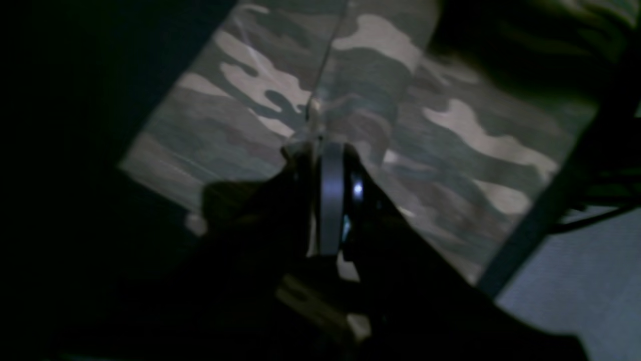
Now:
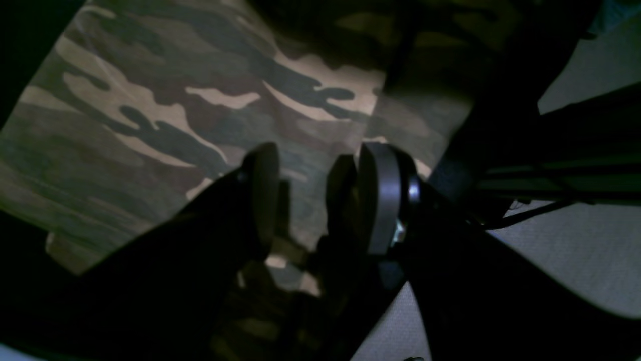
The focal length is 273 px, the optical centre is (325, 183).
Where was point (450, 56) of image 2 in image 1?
[578, 62]
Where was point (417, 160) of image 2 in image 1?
[547, 157]
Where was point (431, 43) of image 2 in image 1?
[561, 50]
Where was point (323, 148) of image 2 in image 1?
[456, 142]
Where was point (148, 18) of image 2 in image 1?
[298, 15]
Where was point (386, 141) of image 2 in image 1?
[515, 139]
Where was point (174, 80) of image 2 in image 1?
[319, 73]
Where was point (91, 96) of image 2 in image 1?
[242, 83]
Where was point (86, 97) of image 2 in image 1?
[237, 83]
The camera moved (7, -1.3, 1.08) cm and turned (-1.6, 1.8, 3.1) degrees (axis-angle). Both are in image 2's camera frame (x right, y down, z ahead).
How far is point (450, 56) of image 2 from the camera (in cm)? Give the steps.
In image 1: (578, 62)
Lens distortion: small
Corrected for the turn = (578, 62) rotated by (1.6, -1.8, -3.1) degrees = (559, 43)
Disparity in x = 559 - 450 = 109 px
Pixels from centre = 559 - 325 = 234 px
Depth = (focal length × move right - pixels from centre × move ahead) / disparity = (273 × 7 - 234 × 1.08) / 109 = (1911 - 252.72) / 109 = 1658.28 / 109 = 15.2 cm
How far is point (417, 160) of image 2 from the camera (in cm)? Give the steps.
In image 1: (547, 157)
Lens distortion: small
Corrected for the turn = (547, 157) rotated by (1.6, -1.8, -3.1) degrees = (532, 139)
Disparity in x = 532 - 417 = 115 px
Pixels from centre = 532 - 325 = 207 px
Depth = (focal length × move right - pixels from centre × move ahead) / disparity = (273 × 7 - 207 × 1.08) / 115 = (1911 - 223.56) / 115 = 1687.44 / 115 = 14.7 cm
